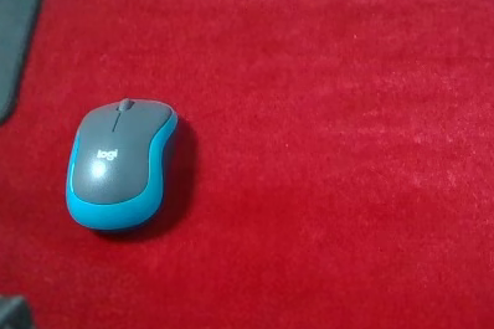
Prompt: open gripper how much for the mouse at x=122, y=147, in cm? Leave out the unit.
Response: 5.4

